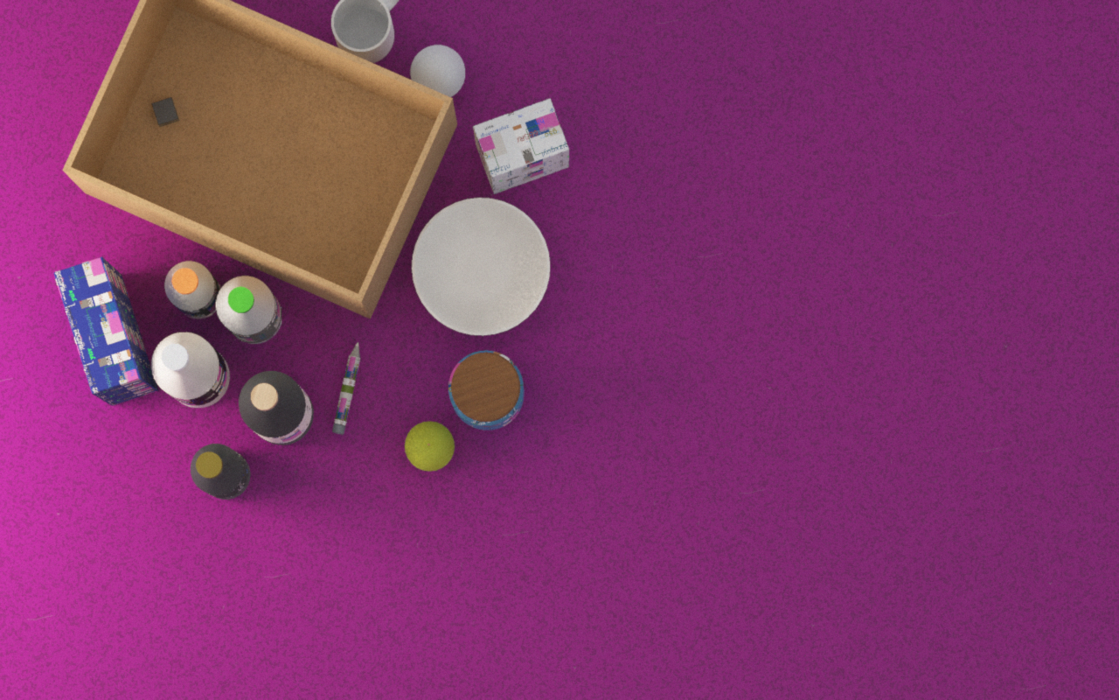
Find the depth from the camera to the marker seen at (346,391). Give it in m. 4.74 m
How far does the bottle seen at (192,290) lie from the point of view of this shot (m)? 4.59 m
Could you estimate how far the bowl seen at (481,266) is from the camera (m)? 4.77 m
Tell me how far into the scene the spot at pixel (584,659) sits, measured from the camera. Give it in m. 4.73 m
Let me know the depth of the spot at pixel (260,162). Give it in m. 4.78 m
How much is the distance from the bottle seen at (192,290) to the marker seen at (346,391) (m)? 0.26 m
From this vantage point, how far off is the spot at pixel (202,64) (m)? 4.79 m
